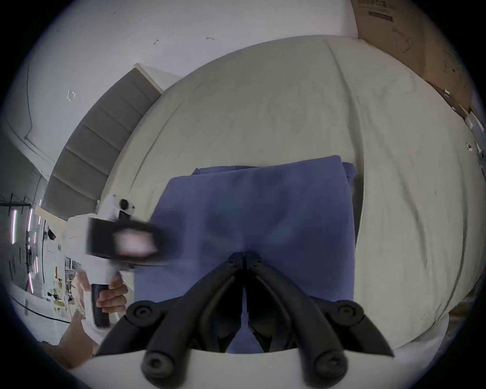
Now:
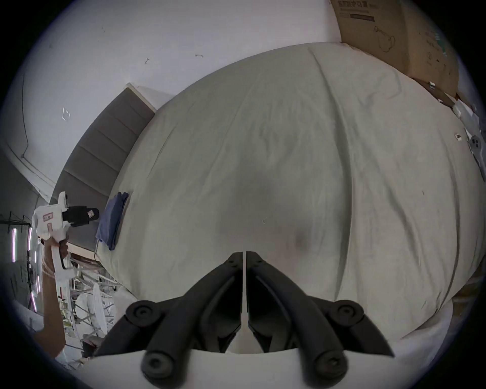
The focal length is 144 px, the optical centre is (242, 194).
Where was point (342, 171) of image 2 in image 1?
[354, 155]
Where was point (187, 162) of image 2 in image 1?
[187, 139]
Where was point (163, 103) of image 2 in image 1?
[171, 84]
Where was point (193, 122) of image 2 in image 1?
[198, 100]
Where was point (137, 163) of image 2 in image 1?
[139, 142]
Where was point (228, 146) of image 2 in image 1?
[231, 123]
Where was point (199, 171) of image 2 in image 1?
[198, 148]
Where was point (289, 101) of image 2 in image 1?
[300, 83]
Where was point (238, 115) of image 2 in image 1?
[245, 93]
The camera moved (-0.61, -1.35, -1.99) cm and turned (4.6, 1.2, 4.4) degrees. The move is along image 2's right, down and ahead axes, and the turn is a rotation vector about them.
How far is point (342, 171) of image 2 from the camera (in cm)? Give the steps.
In image 1: (354, 155)
Lens distortion: too large to triangulate
Estimated depth ≈ 15.3 cm
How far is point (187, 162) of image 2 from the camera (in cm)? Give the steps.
In image 1: (187, 139)
Lens distortion: too large to triangulate
Estimated depth ≈ 30.3 cm
